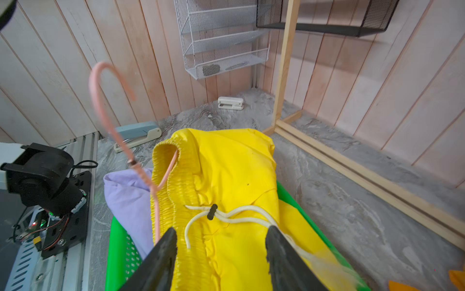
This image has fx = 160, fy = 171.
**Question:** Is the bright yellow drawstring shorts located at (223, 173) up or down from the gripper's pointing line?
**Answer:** down

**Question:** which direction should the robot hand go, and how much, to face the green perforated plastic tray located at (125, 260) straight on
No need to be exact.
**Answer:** 0.13 metres to the left / 0.14 metres down

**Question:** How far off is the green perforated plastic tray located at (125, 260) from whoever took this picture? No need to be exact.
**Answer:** 0.22 metres

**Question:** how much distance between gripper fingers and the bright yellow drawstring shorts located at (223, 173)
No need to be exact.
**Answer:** 0.17 metres

